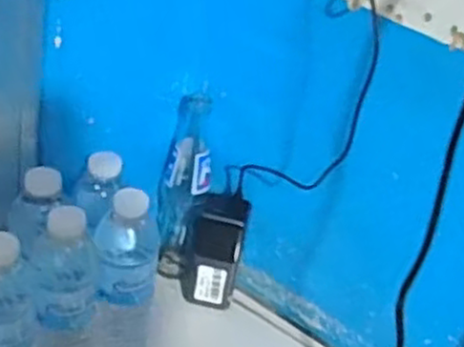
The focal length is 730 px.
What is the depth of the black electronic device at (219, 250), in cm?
84.4
